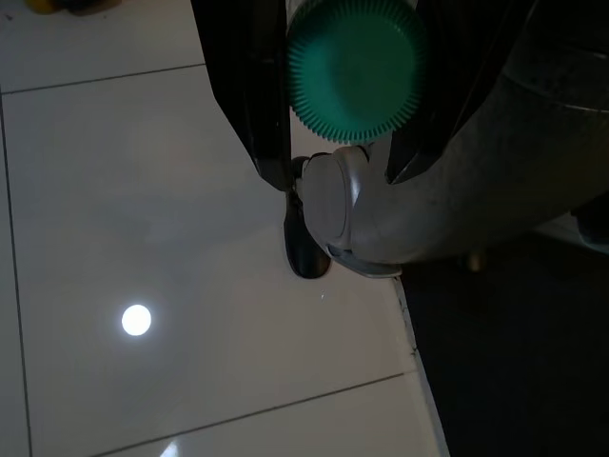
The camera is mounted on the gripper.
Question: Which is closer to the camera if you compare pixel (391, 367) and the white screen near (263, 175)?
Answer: no white screen in view

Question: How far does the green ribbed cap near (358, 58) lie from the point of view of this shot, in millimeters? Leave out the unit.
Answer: 74

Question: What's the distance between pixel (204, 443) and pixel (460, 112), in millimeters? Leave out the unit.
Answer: 576

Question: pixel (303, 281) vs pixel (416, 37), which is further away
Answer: pixel (303, 281)

